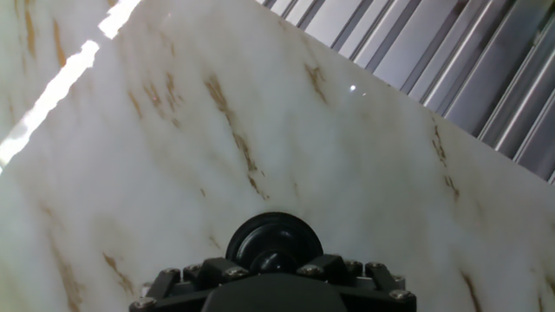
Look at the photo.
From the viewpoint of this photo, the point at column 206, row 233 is 0.356 metres away.
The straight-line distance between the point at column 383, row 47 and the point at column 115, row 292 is 0.337 metres.
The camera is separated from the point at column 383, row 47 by 0.384 metres.
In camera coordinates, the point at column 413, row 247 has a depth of 0.358 metres.
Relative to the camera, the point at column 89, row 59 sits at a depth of 0.373 metres.
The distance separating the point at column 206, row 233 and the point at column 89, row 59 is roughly 0.199 metres.
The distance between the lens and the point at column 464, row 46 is 0.386 metres.
